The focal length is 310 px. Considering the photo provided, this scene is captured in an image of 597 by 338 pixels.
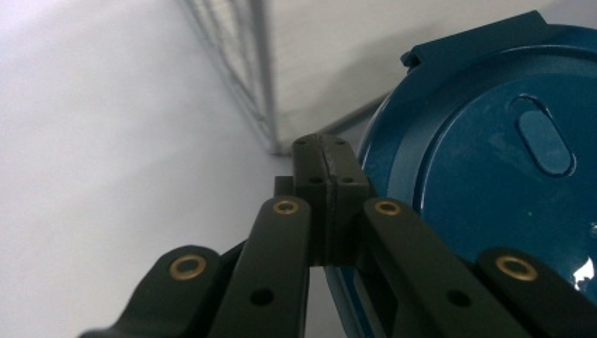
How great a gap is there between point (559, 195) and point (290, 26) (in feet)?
0.46

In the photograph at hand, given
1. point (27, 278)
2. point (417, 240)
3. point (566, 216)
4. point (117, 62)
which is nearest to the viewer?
point (417, 240)

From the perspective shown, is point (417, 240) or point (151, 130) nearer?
point (417, 240)

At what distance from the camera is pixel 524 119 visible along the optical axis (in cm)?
10.5

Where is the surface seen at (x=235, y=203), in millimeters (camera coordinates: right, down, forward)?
(-31, 18, 155)

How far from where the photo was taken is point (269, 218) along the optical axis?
0.07 m

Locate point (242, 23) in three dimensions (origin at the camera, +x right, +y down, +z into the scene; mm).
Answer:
(-30, -79, 166)

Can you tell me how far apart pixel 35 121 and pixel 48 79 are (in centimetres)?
2.5

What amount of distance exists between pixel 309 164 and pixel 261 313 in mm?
54

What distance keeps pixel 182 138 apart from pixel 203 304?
0.407 feet

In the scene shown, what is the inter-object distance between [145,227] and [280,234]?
108 millimetres

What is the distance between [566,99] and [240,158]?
13.8 cm

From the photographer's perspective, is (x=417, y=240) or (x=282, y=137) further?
(x=282, y=137)

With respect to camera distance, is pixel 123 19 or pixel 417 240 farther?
pixel 123 19

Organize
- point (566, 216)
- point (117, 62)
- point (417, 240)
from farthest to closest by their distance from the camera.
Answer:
1. point (117, 62)
2. point (566, 216)
3. point (417, 240)

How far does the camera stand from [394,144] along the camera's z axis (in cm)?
10.3

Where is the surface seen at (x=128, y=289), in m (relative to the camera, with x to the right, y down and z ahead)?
(-0.079, 0.057, 0.143)

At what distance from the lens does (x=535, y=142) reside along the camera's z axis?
10.3 cm

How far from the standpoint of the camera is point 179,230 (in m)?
0.15

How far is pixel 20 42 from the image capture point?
169 millimetres

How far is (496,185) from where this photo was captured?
101mm

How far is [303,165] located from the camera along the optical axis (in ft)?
0.31

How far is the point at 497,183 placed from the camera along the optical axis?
0.331 feet
